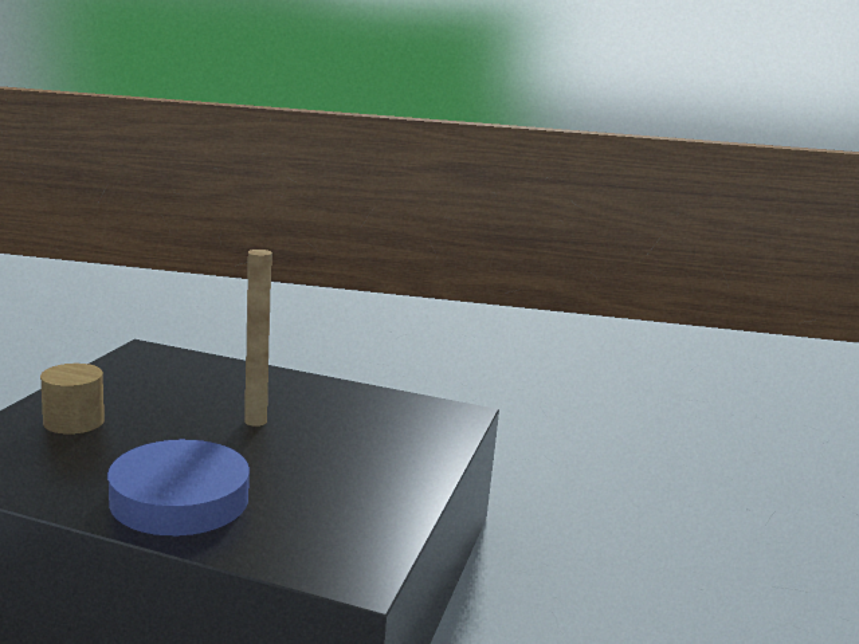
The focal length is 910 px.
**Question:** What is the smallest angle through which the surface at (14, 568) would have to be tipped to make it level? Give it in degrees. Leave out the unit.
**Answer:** 90

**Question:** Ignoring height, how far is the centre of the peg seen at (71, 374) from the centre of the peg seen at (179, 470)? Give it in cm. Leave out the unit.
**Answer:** 6.6

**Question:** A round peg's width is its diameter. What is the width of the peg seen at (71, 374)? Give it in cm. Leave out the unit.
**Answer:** 2.0

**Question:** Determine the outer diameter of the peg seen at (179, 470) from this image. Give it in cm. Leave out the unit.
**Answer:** 4.0

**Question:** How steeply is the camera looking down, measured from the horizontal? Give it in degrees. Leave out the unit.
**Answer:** 18

